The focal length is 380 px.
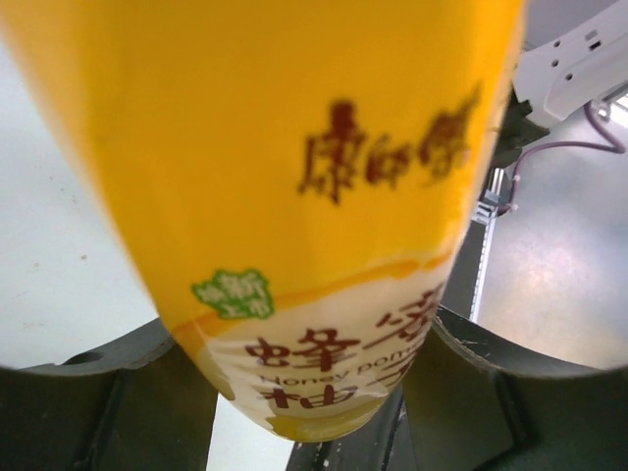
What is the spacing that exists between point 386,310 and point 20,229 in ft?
1.295

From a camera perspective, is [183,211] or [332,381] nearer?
[183,211]

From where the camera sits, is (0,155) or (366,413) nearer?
(366,413)

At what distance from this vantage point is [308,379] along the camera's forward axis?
8.0cm

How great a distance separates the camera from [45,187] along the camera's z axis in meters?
0.360

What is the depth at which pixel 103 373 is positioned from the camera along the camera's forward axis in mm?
63

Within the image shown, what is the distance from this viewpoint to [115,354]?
79 mm

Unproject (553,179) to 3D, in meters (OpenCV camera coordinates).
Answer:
(0.346, -0.087, 0.556)

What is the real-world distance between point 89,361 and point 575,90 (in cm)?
40.2

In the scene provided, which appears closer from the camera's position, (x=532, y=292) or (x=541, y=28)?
(x=532, y=292)

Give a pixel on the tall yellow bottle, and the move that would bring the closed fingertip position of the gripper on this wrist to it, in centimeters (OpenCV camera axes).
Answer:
(294,146), offset (-0.1, -2.9, -10.2)

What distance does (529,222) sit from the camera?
0.517 meters

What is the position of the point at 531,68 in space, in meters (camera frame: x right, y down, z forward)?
(0.195, -0.155, 0.346)

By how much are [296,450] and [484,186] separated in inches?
15.44

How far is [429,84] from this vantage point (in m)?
0.046

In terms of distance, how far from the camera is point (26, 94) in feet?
1.249

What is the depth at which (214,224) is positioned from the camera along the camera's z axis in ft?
0.176

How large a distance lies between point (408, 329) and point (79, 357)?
0.224 feet
